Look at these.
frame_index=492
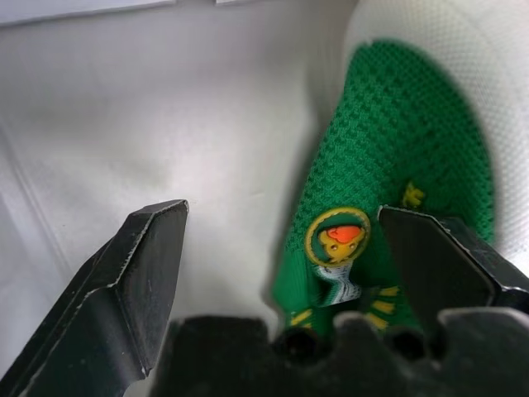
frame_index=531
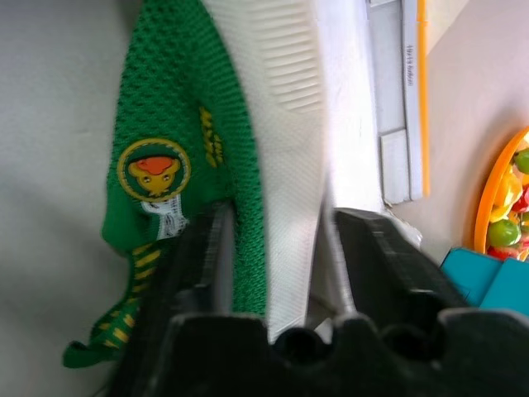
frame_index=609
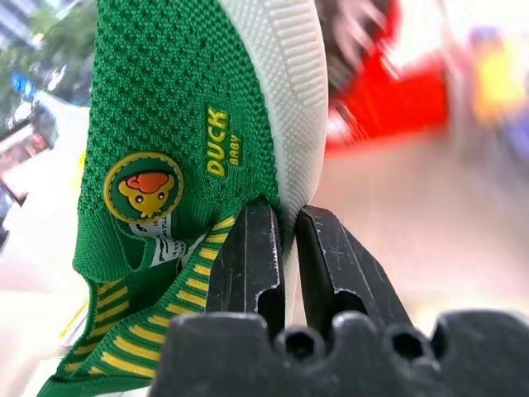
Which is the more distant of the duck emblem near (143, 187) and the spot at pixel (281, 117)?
The duck emblem near (143, 187)
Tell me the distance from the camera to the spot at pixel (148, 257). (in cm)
About 11.9cm
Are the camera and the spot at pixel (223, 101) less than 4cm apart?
No
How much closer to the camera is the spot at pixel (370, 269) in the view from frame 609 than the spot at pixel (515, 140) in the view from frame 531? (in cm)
25.9cm
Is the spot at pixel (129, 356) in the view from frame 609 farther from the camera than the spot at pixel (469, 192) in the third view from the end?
Yes
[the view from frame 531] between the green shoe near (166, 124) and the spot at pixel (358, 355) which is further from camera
The green shoe near (166, 124)
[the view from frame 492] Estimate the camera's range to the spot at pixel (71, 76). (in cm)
About 10.5cm
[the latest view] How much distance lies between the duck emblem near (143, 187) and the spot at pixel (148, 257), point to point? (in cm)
About 3.0cm
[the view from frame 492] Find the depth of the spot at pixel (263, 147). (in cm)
About 13.2cm
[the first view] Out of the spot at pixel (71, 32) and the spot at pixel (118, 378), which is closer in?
The spot at pixel (118, 378)
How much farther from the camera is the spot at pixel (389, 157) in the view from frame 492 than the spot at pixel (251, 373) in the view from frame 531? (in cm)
5.3cm
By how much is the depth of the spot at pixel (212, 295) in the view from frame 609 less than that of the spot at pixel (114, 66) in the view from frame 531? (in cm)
3.2cm
